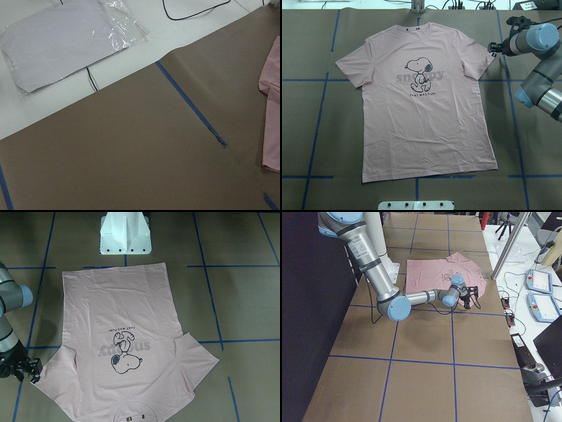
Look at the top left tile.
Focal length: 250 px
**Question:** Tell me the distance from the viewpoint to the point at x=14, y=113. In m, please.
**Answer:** Approximately 0.685 m

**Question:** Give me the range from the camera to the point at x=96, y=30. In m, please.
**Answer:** Approximately 0.812 m

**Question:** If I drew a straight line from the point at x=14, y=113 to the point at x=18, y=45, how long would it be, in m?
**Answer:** Approximately 0.248 m

